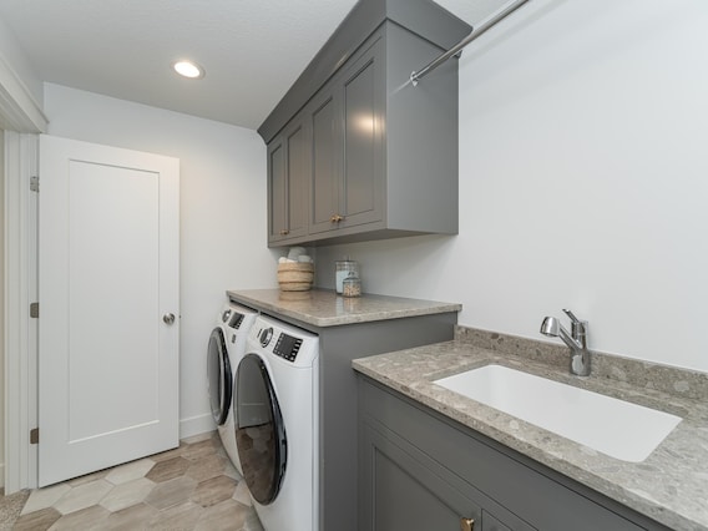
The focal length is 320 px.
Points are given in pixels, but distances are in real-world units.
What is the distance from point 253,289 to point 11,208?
1478 mm

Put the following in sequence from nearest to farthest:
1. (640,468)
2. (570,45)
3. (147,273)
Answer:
1. (640,468)
2. (570,45)
3. (147,273)

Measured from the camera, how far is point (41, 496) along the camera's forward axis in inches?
67.9

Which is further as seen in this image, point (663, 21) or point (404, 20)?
point (404, 20)

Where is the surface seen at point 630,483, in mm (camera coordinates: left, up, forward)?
(-472, -373, 553)

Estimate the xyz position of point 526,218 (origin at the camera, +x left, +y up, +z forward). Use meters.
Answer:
(-0.70, 0.19, 1.31)

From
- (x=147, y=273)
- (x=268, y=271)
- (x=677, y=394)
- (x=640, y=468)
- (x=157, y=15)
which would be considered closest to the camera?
(x=640, y=468)

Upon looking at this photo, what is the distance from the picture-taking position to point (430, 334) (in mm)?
1493

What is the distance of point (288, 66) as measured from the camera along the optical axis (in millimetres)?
1811

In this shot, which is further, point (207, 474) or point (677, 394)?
point (207, 474)

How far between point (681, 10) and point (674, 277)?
78 cm

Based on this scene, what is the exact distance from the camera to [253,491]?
1.46 metres

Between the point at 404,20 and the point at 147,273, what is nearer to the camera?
the point at 404,20

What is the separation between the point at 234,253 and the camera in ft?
8.49

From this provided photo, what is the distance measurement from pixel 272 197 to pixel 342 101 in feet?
3.96

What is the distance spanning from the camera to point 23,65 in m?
1.63

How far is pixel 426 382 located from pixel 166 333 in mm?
1905

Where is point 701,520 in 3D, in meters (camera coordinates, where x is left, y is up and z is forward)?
(-0.51, -0.37, 0.47)

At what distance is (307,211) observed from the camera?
2021 mm

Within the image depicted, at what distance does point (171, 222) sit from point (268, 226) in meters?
0.75

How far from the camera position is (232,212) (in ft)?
8.44

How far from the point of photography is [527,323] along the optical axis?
1.31 meters

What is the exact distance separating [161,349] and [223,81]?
5.88 ft
